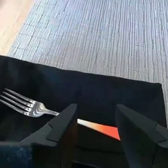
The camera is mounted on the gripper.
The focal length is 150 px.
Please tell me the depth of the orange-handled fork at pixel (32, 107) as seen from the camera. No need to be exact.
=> approximately 19 cm
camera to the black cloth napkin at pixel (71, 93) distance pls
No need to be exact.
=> approximately 21 cm
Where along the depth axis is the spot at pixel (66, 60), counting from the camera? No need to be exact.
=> approximately 24 cm
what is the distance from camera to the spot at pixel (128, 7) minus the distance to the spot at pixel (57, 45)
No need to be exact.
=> approximately 6 cm
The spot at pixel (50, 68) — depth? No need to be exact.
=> approximately 22 cm
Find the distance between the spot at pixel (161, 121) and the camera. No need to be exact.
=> approximately 20 cm
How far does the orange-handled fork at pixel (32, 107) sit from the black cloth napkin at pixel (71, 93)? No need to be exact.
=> approximately 5 cm
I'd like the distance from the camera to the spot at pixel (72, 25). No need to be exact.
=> approximately 28 cm
